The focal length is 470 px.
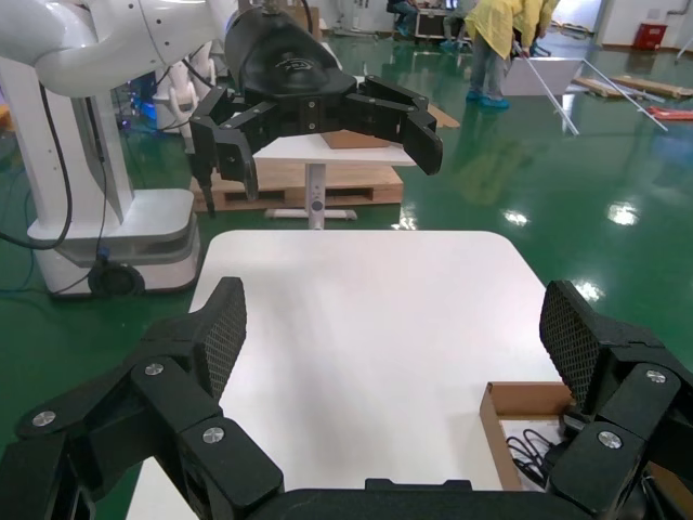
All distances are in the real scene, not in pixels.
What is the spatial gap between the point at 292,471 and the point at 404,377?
0.186m

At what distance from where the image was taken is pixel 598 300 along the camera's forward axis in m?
2.178

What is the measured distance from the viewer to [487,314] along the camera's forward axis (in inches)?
28.06

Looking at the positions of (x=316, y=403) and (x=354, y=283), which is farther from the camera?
(x=354, y=283)

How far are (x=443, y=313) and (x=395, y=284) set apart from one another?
10.1 cm

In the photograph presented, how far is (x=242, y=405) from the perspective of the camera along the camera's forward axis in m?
0.569

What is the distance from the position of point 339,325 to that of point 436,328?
0.143 m

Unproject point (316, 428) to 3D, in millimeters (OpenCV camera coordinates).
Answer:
(-34, 194, 542)

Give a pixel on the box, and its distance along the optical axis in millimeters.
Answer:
(513, 401), 544 millimeters

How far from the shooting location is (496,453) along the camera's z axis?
0.500 m

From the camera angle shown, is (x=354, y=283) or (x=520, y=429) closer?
(x=520, y=429)

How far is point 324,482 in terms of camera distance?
0.484 meters

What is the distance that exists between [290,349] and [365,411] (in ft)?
0.479

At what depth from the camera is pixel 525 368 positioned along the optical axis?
0.617m

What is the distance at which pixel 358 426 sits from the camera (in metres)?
0.544

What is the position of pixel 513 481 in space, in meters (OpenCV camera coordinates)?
(0.167, 0.220, 0.458)

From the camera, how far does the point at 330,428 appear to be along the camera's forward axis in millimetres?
541
